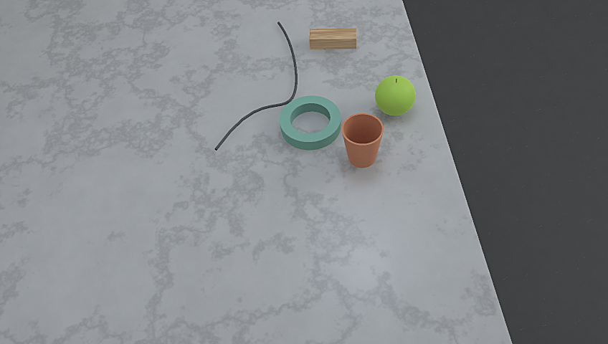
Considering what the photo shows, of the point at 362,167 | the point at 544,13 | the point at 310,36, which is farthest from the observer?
the point at 544,13

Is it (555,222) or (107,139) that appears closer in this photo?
(107,139)

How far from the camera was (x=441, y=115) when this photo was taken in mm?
2067

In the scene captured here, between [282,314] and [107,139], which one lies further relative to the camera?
[107,139]

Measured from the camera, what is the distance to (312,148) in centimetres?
107.7

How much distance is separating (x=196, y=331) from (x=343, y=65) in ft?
2.005

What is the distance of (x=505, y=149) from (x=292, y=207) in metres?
1.184

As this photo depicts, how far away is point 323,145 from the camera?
1077 millimetres

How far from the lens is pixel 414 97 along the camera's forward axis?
3.541 feet

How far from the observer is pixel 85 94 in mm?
1209

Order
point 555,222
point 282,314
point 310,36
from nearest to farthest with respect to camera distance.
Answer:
point 282,314 → point 310,36 → point 555,222

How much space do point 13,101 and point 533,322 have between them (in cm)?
140.8

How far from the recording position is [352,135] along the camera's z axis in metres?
1.046

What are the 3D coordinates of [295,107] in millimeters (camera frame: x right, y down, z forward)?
(-16, -124, 1114)

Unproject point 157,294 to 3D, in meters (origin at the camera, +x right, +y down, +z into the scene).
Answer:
(-0.233, 0.196, 0.930)

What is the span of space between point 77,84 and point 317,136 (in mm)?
538

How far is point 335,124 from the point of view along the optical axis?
3.548ft

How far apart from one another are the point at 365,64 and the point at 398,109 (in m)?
0.172

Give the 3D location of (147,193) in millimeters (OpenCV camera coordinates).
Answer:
(-281, 38, 1049)

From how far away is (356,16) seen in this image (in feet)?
4.245

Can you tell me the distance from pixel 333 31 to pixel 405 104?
264 mm

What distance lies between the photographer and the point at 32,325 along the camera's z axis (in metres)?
0.915

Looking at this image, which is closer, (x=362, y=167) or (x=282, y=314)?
(x=282, y=314)
